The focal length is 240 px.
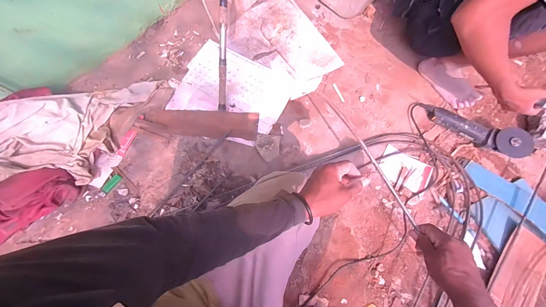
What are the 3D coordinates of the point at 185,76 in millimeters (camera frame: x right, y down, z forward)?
(-331, -291, 897)

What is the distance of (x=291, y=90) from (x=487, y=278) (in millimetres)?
848

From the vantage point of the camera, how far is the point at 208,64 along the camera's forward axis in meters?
0.910

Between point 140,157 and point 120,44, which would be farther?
point 120,44

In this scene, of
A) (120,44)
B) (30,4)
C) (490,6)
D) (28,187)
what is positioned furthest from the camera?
(120,44)

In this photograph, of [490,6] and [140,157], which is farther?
[140,157]

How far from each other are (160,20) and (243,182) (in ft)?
2.409

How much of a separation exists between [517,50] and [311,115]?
561 millimetres

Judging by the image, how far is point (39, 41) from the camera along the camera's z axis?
0.699 metres

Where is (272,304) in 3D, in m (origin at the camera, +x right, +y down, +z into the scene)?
(0.000, 0.240, 0.375)

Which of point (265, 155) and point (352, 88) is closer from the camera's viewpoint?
point (265, 155)

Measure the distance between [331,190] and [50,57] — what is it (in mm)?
962

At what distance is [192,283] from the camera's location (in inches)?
15.97

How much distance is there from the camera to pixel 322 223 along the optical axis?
2.433 feet

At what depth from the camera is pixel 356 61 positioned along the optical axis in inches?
36.31

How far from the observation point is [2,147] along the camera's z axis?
70.7cm

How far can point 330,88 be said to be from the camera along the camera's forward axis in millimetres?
896

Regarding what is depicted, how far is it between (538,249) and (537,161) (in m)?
0.291

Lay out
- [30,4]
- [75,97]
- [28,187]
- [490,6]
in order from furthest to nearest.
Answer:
[75,97], [28,187], [30,4], [490,6]

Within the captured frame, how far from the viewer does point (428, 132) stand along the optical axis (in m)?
0.855

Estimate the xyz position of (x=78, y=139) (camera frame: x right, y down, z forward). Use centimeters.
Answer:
(-62.8, -4.6, 76.1)

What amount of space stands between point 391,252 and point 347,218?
16.3cm

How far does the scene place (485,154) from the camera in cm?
82.8
